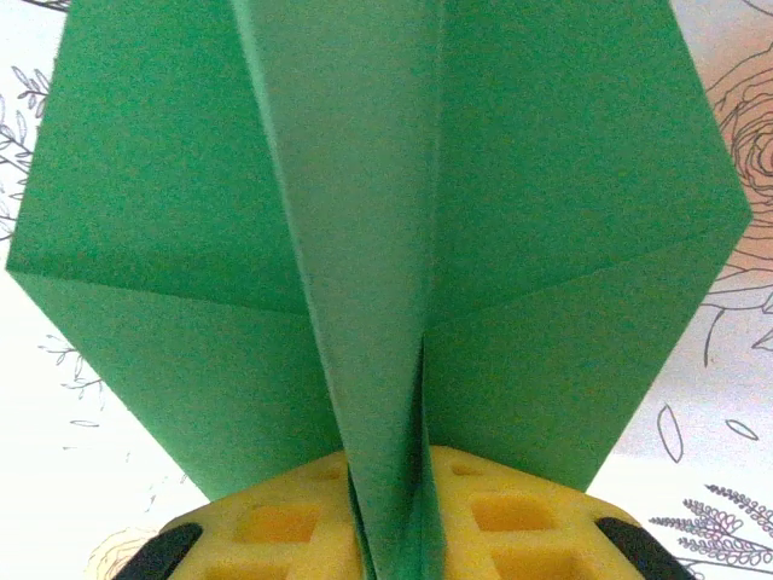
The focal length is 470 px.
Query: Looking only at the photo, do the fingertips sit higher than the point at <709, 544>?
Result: Yes.
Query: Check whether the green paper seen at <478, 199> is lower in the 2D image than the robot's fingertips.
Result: No.
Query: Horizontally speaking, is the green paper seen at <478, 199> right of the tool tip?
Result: Yes
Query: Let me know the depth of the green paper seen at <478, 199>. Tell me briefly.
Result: 7.4 centimeters from the camera.
